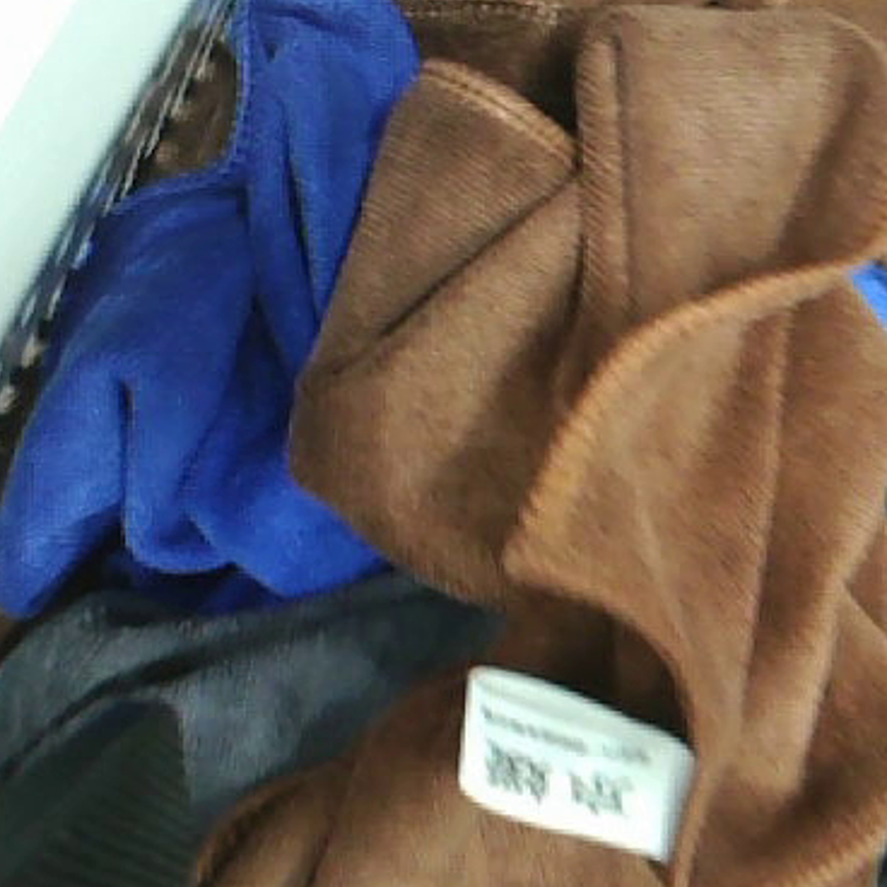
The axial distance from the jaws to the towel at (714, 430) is 8.8 cm.
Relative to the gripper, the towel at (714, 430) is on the right.
